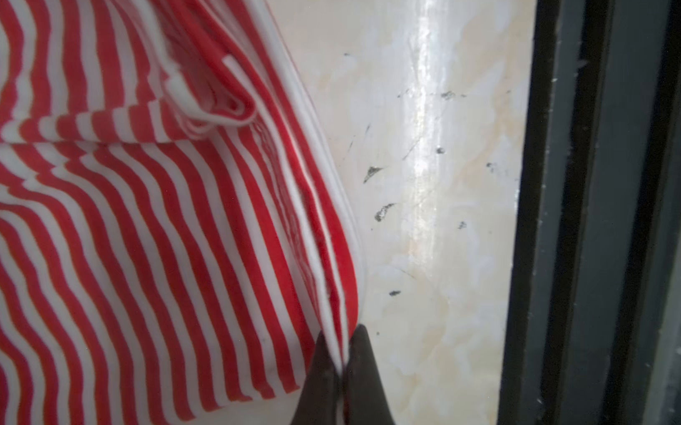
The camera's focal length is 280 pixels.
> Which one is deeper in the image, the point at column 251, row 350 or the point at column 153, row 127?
the point at column 251, row 350
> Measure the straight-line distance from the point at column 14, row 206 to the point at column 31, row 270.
0.8 inches
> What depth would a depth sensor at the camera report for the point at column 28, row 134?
3.3 inches
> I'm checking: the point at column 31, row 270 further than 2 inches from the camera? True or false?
true
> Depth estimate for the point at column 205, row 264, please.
3.9 inches
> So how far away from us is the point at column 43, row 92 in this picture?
3.2 inches
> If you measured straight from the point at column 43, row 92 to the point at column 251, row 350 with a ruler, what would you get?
4.1 inches
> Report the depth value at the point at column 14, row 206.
3.5 inches
